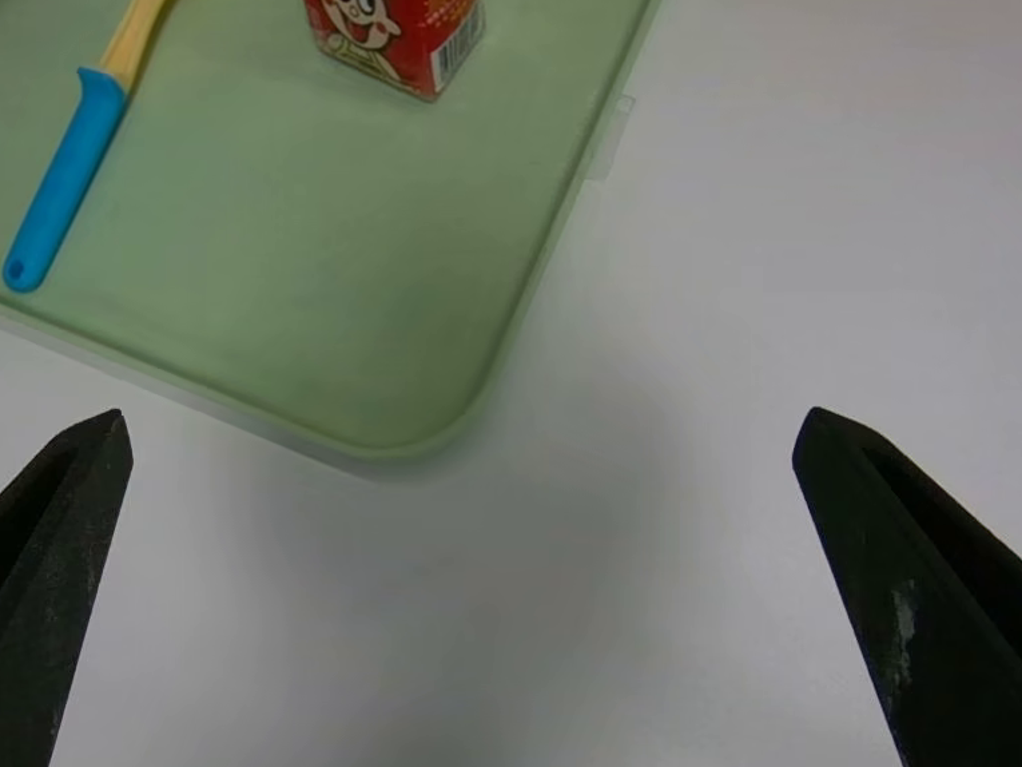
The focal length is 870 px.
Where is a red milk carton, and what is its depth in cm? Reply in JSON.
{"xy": [393, 30], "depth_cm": 25.2}
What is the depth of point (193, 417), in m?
0.273
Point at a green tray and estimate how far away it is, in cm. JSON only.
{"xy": [298, 266], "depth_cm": 27.6}
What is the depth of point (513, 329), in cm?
25.7
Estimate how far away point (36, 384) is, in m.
0.286
